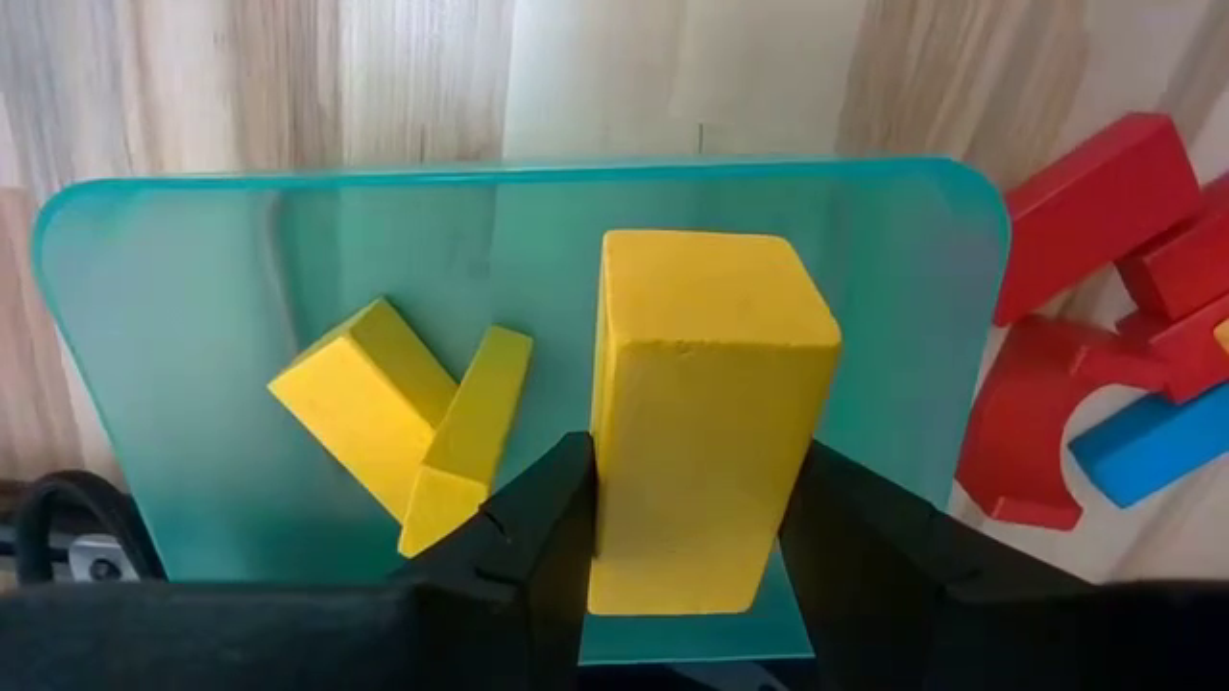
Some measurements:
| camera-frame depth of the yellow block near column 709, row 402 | 8cm |
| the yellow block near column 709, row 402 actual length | 6cm |
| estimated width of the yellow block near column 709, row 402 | 3cm |
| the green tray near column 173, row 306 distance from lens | 19cm |
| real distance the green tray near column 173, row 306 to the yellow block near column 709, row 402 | 19cm |
